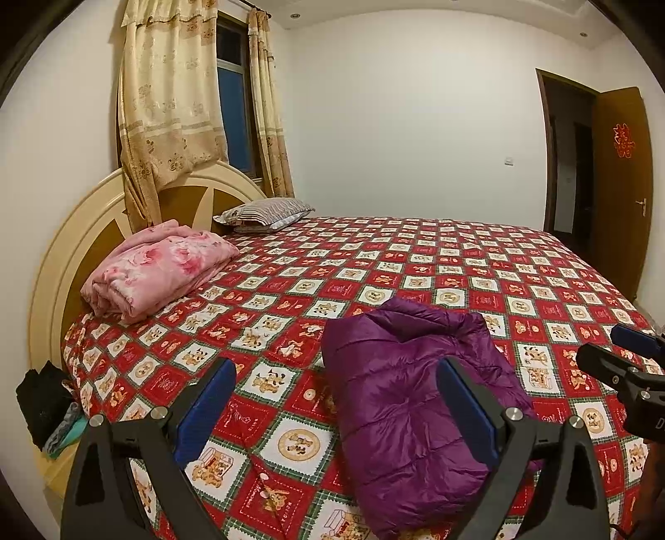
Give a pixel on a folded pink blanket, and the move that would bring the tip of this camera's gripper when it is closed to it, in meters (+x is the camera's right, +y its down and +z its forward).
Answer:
[158, 266], offset (-0.528, -0.094, 0.503)

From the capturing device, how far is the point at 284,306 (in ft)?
2.068

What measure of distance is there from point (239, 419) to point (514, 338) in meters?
0.522

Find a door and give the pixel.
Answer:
(619, 179)

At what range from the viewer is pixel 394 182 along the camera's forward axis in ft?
7.048

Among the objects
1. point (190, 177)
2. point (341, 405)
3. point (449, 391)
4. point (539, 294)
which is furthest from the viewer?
point (190, 177)

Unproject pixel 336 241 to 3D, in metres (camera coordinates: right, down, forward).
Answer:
(0.003, -0.196, 1.110)

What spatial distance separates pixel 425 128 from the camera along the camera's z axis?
1.847 m

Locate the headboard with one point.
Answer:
(75,249)

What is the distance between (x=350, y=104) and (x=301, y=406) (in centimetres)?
243.0

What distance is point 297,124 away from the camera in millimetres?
2122

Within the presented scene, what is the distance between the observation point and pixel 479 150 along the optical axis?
1.777 metres

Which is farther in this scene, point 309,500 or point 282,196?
point 282,196

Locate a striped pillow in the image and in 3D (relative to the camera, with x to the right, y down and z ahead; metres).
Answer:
(266,210), at (-0.386, -0.428, 1.364)

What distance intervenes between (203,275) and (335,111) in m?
2.029

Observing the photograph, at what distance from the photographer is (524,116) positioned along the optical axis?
1.454 m

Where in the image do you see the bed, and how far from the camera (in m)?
[456,266], 0.758 m

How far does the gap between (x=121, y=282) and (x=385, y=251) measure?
89.1 cm

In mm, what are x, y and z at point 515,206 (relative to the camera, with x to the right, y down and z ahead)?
(1678, -744, 1875)

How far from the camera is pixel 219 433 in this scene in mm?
286

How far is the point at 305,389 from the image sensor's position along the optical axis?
0.370 meters

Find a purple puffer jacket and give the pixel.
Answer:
(411, 395)

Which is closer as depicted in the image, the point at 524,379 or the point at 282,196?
the point at 524,379
